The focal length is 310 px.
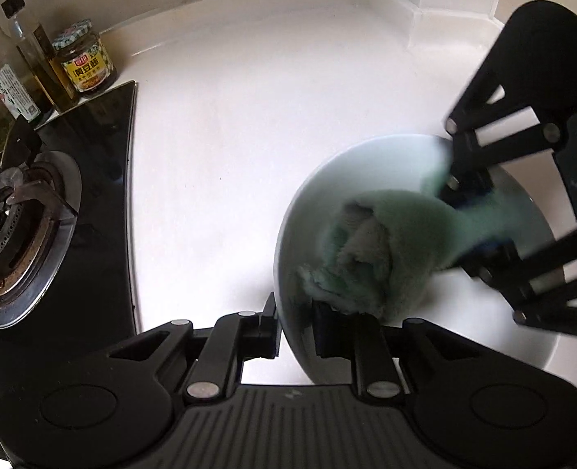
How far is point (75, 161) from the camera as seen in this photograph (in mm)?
244

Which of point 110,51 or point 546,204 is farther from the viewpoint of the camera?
point 110,51

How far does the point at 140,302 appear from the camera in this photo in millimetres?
190

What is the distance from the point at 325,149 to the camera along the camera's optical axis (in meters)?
0.23

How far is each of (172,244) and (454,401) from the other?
0.20 meters

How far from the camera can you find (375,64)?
27.8 centimetres

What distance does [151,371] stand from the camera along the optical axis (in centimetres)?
6.4

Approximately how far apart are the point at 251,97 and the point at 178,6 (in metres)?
0.21

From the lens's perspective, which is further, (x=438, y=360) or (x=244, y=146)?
(x=244, y=146)

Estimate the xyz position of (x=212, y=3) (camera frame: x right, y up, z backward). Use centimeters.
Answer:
(-10.2, 30.4, -30.8)

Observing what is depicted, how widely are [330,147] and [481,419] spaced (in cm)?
21.7

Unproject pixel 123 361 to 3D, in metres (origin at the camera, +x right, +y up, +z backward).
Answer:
(-0.043, -0.033, -0.066)

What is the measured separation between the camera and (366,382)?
6.3 cm

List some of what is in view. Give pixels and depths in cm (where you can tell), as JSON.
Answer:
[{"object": "counter", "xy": [233, 125], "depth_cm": 24.7}, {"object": "white bowl", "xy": [320, 191]}]

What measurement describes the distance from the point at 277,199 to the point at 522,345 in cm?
21.3

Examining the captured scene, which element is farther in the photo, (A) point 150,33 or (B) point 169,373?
(A) point 150,33

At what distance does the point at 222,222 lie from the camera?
21.1 cm

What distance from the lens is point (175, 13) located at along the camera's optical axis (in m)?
0.30
